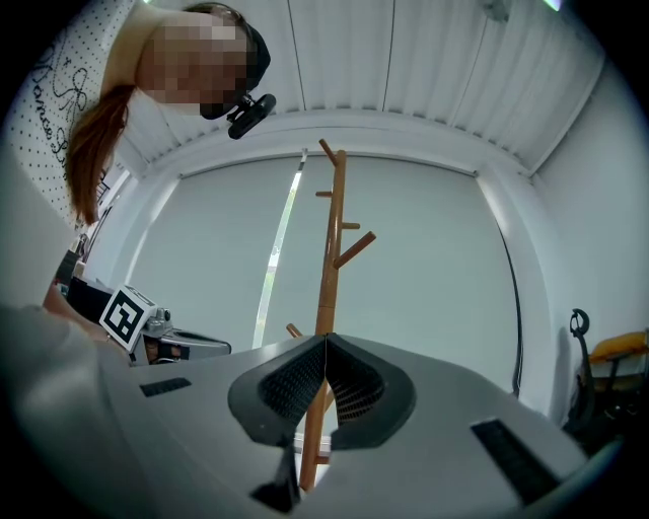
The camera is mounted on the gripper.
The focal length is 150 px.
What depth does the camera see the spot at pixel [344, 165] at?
about 427mm
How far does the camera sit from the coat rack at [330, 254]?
about 308mm
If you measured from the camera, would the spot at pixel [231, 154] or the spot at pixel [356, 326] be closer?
the spot at pixel [356, 326]
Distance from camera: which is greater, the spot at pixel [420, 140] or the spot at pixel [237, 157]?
the spot at pixel [237, 157]
